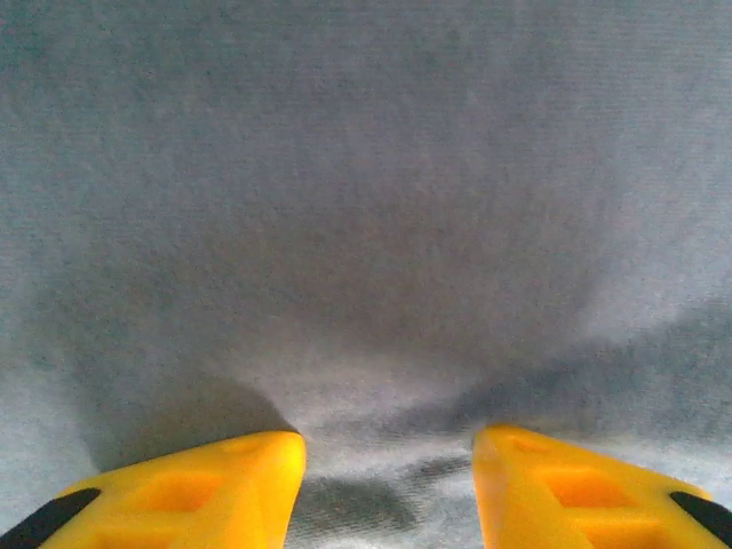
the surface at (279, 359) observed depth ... 7.8 centimetres
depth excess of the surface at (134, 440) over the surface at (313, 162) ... 2.3 centimetres
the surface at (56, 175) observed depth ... 5.7 centimetres
